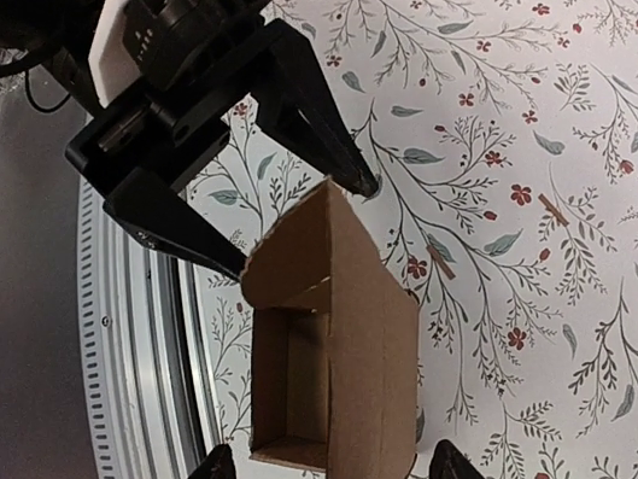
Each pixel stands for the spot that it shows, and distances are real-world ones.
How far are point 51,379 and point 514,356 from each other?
48.2 cm

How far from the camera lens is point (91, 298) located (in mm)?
399

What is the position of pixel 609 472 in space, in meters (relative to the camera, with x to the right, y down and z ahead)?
(0.200, 0.160, 0.202)

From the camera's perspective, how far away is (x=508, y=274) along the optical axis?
26.7cm

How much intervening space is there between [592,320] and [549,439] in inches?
3.45

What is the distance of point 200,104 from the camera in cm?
14.5

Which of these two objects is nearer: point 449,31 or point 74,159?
point 74,159

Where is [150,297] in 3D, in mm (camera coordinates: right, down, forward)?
(-162, 55, 371)

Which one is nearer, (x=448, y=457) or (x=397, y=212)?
(x=448, y=457)

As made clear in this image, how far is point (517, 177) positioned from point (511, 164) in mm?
12

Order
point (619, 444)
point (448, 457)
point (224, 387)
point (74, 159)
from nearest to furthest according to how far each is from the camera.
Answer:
1. point (448, 457)
2. point (74, 159)
3. point (619, 444)
4. point (224, 387)

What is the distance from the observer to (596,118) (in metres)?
0.269

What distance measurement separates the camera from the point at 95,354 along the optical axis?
37.8 cm

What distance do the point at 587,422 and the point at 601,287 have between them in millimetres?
95

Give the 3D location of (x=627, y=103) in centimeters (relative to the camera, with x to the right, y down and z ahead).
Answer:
(25.4, -11.5, 26.2)

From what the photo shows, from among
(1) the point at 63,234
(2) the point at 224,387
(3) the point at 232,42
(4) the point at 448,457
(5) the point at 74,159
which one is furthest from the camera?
(1) the point at 63,234

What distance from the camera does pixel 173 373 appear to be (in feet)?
1.118

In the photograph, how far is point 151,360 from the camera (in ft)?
1.157

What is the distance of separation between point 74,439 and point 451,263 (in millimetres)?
428

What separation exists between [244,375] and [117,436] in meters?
0.166

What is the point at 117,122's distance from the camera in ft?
0.450

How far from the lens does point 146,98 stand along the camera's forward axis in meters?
0.140

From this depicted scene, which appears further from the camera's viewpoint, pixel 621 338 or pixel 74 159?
pixel 621 338
